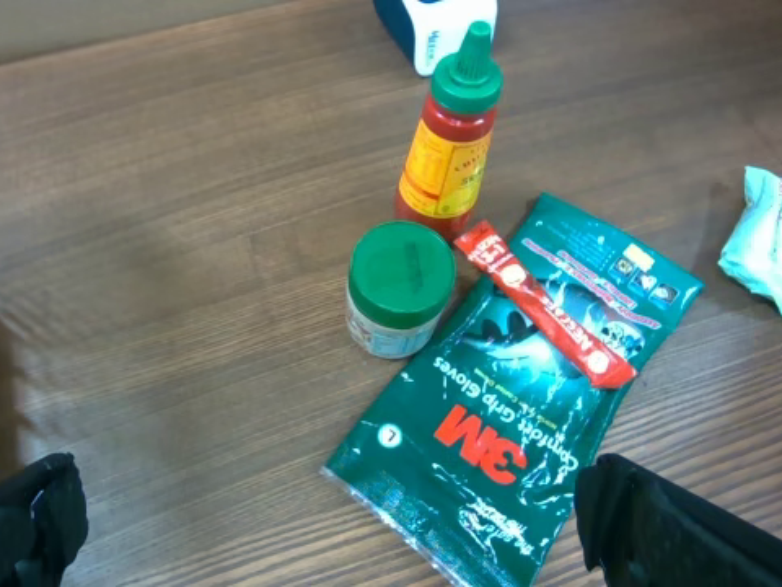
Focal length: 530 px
If you crop this photo from the bottom edge upward, is the green pouch the last of the two to be cut away, compared with the green lid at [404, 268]?
no
Would a rule saying the gripper must be to the left of the red strip, in the camera's view, be satisfied?
yes
